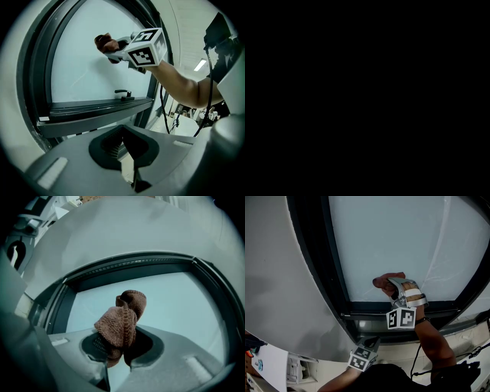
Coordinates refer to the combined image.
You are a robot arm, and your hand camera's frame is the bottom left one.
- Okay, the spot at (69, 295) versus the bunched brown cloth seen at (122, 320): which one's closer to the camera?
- the bunched brown cloth seen at (122, 320)
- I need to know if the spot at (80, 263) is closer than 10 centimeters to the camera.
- nope
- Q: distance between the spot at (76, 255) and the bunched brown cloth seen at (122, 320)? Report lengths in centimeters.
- about 36.7 centimeters
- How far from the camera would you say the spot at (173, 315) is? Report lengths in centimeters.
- about 13.7 centimeters
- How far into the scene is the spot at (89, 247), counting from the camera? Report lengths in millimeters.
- about 209 millimeters
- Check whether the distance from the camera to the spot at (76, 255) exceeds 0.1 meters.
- yep
